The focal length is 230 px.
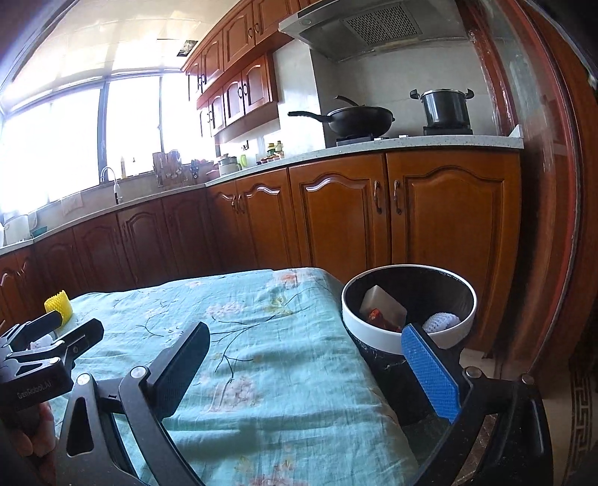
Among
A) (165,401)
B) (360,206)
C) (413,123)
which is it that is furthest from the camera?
(413,123)

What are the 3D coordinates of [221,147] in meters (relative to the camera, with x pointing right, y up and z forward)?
(-0.854, 1.122, 2.088)

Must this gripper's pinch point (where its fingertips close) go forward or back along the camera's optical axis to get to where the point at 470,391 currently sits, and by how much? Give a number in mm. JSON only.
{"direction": "back", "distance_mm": 77}

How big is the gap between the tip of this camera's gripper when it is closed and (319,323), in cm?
16.0

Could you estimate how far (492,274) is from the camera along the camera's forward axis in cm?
50.8

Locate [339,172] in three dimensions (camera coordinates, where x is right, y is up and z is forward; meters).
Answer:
(0.125, 0.293, 0.762)

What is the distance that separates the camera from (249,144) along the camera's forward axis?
71.25 inches

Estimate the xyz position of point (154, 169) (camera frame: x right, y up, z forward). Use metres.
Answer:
(-1.202, 0.702, 1.476)

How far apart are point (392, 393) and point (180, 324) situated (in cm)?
32.0

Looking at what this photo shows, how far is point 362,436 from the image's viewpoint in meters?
0.127

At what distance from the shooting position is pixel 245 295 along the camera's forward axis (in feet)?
1.297

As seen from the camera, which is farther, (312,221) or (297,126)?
(297,126)

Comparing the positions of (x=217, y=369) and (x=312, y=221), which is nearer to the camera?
(x=217, y=369)

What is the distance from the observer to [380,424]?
13.7cm

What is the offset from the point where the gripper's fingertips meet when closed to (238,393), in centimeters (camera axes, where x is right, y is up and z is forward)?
(-6.4, -9.6, 5.8)

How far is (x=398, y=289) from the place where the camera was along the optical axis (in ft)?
1.196

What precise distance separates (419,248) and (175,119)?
2315 millimetres

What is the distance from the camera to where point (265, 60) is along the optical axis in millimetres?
1081

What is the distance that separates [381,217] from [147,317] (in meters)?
0.700

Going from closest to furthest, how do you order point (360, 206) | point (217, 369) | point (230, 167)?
point (217, 369) < point (360, 206) < point (230, 167)

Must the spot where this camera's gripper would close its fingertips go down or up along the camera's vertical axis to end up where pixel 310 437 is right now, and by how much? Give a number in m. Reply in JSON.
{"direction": "down", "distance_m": 0.100}

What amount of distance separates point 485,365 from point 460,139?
0.738m

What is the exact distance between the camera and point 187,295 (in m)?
0.416

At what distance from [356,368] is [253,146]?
1.937 m

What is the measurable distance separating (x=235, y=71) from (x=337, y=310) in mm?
1785

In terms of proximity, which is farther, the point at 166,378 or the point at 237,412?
the point at 237,412

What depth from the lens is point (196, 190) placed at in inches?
56.14
